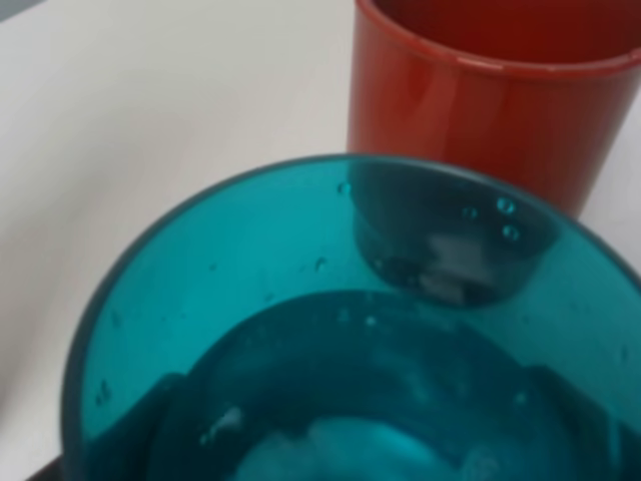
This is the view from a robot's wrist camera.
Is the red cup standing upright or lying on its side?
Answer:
Standing upright
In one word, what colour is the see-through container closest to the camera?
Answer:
Teal
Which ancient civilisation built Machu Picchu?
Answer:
The Inca
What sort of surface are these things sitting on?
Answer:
A plain white surface
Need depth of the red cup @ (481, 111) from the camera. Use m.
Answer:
0.141
